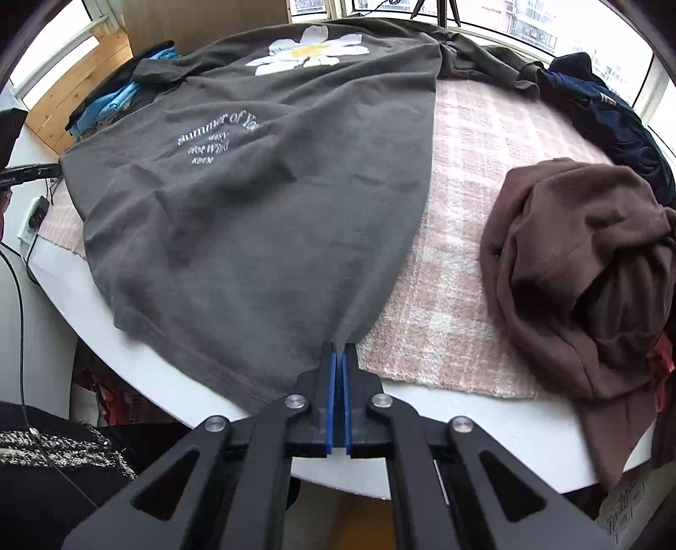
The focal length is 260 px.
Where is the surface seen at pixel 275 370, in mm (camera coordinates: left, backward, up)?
(33, -125, -45)

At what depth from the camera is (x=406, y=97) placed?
19.8 centimetres

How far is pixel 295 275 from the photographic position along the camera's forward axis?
5.57 inches

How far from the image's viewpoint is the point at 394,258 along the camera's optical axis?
137 millimetres

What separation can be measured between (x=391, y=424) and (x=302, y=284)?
9.0 cm

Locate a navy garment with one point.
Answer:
(612, 118)

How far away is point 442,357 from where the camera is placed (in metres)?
0.121

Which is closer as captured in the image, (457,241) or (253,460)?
(253,460)

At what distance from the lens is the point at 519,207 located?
0.371 feet

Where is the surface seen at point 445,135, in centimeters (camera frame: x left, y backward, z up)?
(-9.1, -18.1, 12.5)

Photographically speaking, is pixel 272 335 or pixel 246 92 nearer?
pixel 272 335

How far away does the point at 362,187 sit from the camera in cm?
15.7

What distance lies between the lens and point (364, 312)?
0.129m

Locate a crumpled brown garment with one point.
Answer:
(582,275)

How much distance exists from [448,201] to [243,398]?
6.78 inches

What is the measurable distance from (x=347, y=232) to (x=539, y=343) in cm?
12.1

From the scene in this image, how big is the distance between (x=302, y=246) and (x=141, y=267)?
123mm

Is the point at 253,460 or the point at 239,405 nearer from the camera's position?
the point at 253,460

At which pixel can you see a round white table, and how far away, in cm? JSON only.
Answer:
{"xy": [345, 474], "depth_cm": 10.5}

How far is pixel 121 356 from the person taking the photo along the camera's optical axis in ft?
0.469
